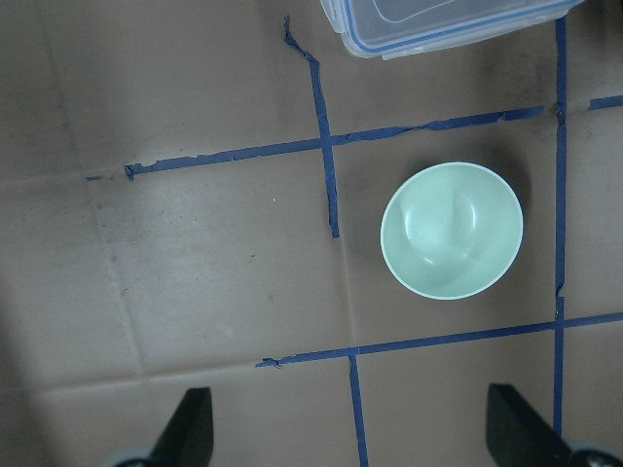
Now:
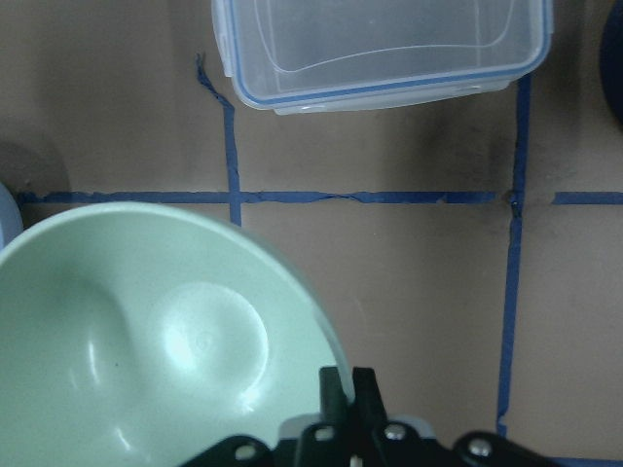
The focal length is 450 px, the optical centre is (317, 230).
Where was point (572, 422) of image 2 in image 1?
[614, 284]
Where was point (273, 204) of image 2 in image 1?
[360, 143]
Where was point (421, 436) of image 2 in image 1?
on the gripper
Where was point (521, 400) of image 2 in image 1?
[574, 273]
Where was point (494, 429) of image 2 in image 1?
[554, 302]
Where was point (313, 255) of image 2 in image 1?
[399, 181]
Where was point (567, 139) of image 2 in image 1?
[596, 55]
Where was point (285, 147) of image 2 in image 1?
[367, 91]
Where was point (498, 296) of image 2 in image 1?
[551, 192]
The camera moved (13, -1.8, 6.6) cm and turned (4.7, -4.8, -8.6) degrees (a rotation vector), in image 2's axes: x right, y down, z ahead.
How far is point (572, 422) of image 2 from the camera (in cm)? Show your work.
Match in image 1: (614, 284)
Lens distortion: small
Without the rotation = (614, 284) rotated by (-4.7, 4.8, 8.6) degrees = (662, 377)
Shift in x = 662 - 572 = 90 px
Pixels from centre = 662 - 317 = 345 px
Depth = (focal length * move right - pixels from centre * move ahead) / shift = (450 * 13 - 345 * 6.6) / 90 = (5850 - 2277) / 90 = 3573 / 90 = 39.7 cm
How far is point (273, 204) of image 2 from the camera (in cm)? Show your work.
Match in image 1: (360, 143)
Lens distortion: small
Without the rotation = (360, 143) rotated by (-4.7, 4.8, 8.6) degrees = (407, 190)
Shift in x = 407 - 273 = 134 px
Pixels from centre = 407 - 317 = 90 px
Depth = (focal length * move right - pixels from centre * move ahead) / shift = (450 * 13 - 90 * 6.6) / 134 = (5850 - 594) / 134 = 5256 / 134 = 39.2 cm
